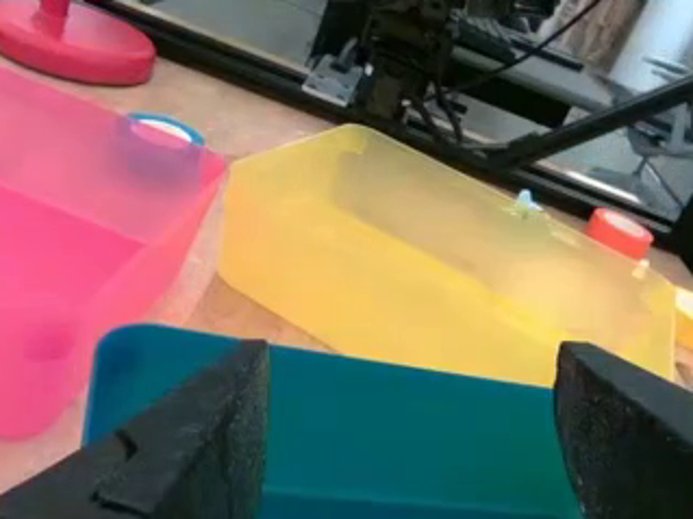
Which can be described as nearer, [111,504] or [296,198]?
[111,504]

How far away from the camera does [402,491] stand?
0.972ft

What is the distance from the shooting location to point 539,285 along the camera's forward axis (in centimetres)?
51.9

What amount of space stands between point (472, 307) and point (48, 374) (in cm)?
19.6

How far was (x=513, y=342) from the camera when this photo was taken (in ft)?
1.14

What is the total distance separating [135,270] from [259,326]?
0.11 m

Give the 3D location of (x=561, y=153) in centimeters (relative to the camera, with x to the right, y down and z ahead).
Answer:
(24.9, -12.3, 81.2)

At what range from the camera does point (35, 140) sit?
398 millimetres

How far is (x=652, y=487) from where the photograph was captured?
7.9cm

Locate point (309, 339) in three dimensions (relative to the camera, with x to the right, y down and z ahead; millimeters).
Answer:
(-21, 45, 394)

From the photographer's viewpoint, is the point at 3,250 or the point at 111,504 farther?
the point at 3,250

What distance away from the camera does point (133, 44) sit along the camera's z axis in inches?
24.92

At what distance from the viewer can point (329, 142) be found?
19.13 inches

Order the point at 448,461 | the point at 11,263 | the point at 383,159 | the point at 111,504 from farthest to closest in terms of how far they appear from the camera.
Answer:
1. the point at 383,159
2. the point at 11,263
3. the point at 448,461
4. the point at 111,504

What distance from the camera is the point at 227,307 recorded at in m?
0.39

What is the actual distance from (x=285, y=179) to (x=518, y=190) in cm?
38.6

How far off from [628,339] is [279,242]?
270 mm

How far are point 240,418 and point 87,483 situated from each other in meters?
0.02

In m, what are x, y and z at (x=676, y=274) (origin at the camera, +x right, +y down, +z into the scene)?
(0.334, 0.015, 0.713)

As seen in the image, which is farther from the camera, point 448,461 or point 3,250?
point 3,250

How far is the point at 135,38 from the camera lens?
651mm

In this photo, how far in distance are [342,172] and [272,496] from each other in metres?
0.30

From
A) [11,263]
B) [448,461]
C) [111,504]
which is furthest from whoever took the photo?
[11,263]
